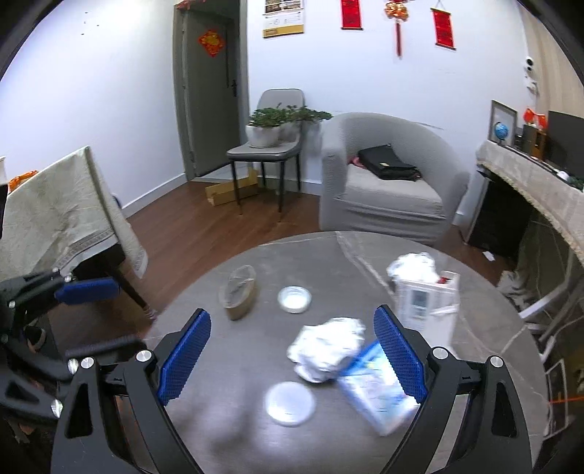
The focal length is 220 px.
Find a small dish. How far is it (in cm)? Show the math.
Pixel: (295, 299)
Endpoints: (277, 299), (311, 299)
Apparent span = 311 − 277 = 34 px
Actual span ≈ 3.6 cm
Distance from the camera = focal length × actual span / apparent span = 220 × 3.6 / 34 = 23.3 cm
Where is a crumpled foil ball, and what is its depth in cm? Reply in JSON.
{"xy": [329, 346], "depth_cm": 14.5}
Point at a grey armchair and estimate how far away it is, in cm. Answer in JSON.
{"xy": [387, 190], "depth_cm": 89.7}
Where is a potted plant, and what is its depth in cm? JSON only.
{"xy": [264, 135], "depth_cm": 122.8}
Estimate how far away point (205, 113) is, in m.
2.00
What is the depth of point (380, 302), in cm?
23.4
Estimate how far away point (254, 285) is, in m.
0.25
